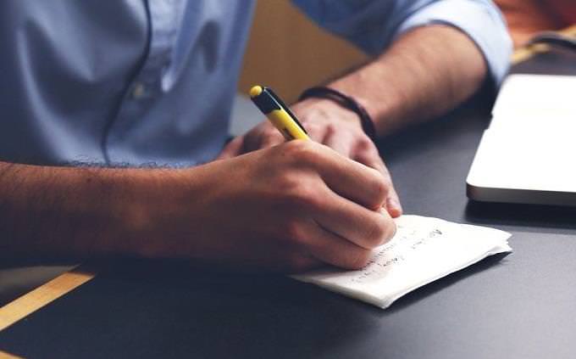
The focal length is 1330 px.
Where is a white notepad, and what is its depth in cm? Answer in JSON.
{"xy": [412, 260], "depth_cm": 81.8}
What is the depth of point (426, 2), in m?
1.283
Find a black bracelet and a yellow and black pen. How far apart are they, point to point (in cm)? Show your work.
Black bracelet: pixel (344, 103), depth ≈ 108.3 cm
Yellow and black pen: pixel (278, 113), depth ≈ 84.1 cm
Offset across the image ≈ 5.5 cm
Depth offset = 108.3 - 84.1 = 24.2 cm
Distance = √(offset across the image² + depth offset²) = √(5.5² + 24.2²) = 24.8 cm
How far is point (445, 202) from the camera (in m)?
0.925
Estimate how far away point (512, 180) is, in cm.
90.8
